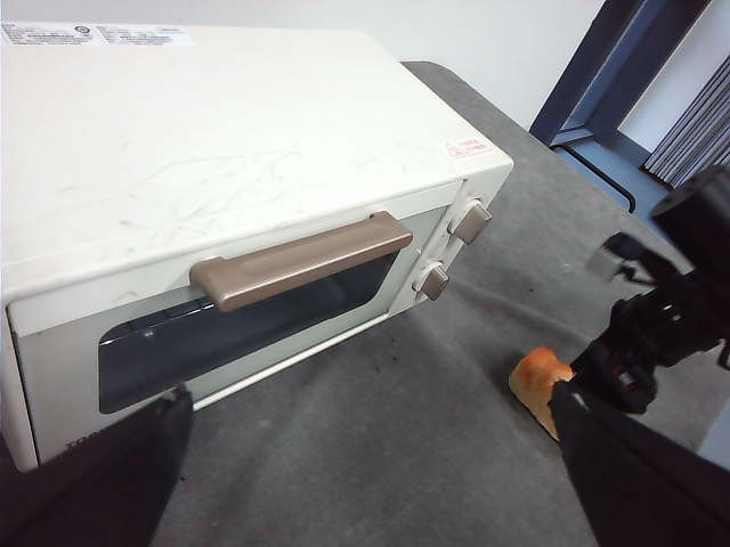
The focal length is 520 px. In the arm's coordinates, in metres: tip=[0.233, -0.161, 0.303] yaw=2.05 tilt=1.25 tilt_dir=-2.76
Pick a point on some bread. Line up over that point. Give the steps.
Bread: pixel (538, 389)
Where the gripper would land: (311, 535)
Error right in the picture ≈ 0.234 m
Error up in the picture ≈ 0.232 m
Picture right, in the arm's axes = (cos(yaw), sin(yaw)) = (cos(2.05), sin(2.05)) = (-0.461, 0.887)
Picture up, in the arm's axes = (-sin(yaw), cos(yaw)) = (-0.887, -0.461)
Move = error right × picture right + error up × picture up = 0.234 × (-0.461, 0.887) + 0.232 × (-0.887, -0.461) = (-0.314, 0.101) m
New position = tip + move = (0.233, -0.161) + (-0.314, 0.101) = (-0.081, -0.060) m
Length of the move = √((-0.314)² + 0.101²) = 0.330 m
Lined up already (within 0.02 m)? 0.330 ≥ 0.02, so no
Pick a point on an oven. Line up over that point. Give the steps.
Oven: pixel (229, 149)
Where the gripper would land: (311, 535)
Error right in the picture ≈ -0.070 m
Error up in the picture ≈ 0.197 m
Picture right, in the arm's axes = (cos(yaw), sin(yaw)) = (cos(2.05), sin(2.05)) = (-0.461, 0.887)
Picture up, in the arm's axes = (-sin(yaw), cos(yaw)) = (-0.887, -0.461)
Move = error right × picture right + error up × picture up = -0.070 × (-0.461, 0.887) + 0.197 × (-0.887, -0.461) = (-0.142, -0.153) m
New position = tip + move = (0.233, -0.161) + (-0.142, -0.153) = (0.091, -0.314) m
Length of the move = √((-0.142)² + (-0.153)²) = 0.209 m
Lined up already (within 0.02 m)? 0.209 ≥ 0.02, so no
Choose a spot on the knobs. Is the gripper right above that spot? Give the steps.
Knobs: pixel (435, 283)
Where the gripper would land: (311, 535)
Error right in the picture ≈ 0.112 m
Error up in the picture ≈ 0.280 m
Picture right, in the arm's axes = (cos(yaw), sin(yaw)) = (cos(2.05), sin(2.05)) = (-0.461, 0.887)
Picture up, in the arm's axes = (-sin(yaw), cos(yaw)) = (-0.887, -0.461)
Move = error right × picture right + error up × picture up = 0.112 × (-0.461, 0.887) + 0.280 × (-0.887, -0.461) = (-0.300, -0.030) m
New position = tip + move = (0.233, -0.161) + (-0.300, -0.030) = (-0.067, -0.191) m
Length of the move = √((-0.300)² + (-0.030)²) = 0.301 m
Lined up (within 0.02 m)? 0.301 ≥ 0.02, so no
